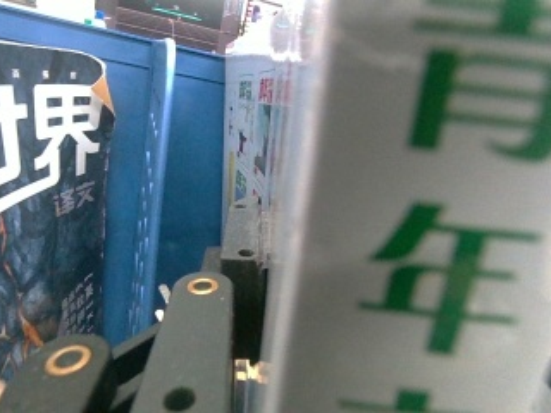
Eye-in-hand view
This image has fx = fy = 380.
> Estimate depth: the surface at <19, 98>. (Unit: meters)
About 0.122 m.
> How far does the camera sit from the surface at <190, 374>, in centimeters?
About 5.7 cm.
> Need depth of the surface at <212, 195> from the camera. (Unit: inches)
About 8.6 in.
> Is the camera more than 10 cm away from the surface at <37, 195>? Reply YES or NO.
YES.
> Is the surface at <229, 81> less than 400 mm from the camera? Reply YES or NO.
YES.
